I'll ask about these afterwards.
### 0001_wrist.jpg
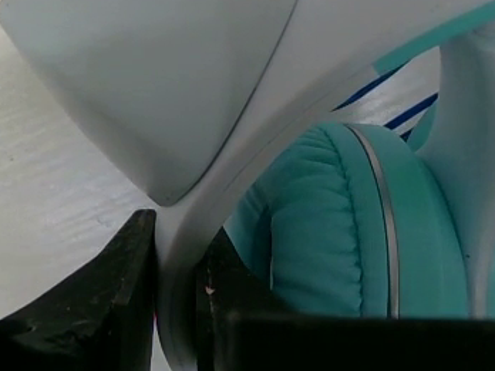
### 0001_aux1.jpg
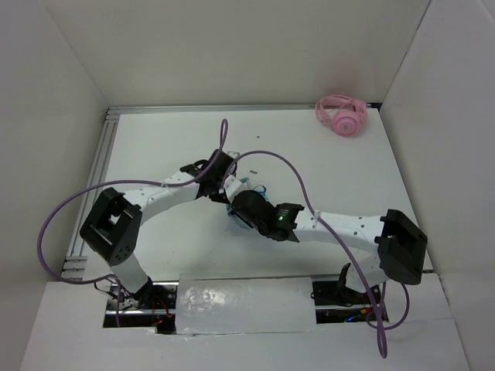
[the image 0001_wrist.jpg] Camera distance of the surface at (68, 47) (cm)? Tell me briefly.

Around 9.1 centimeters.

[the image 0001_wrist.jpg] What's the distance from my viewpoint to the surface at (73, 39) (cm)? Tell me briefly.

About 9.1 centimeters.

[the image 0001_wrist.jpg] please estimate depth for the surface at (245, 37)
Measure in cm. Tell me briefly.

I'd estimate 9.3 centimeters.

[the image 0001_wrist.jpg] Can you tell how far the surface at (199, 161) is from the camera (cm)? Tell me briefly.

Somewhere near 9.7 centimeters.

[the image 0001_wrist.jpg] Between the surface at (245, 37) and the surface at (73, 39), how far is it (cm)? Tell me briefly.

roughly 2.9 centimeters

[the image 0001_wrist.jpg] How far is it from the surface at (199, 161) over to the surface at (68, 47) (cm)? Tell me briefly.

Around 2.9 centimeters, point to point.

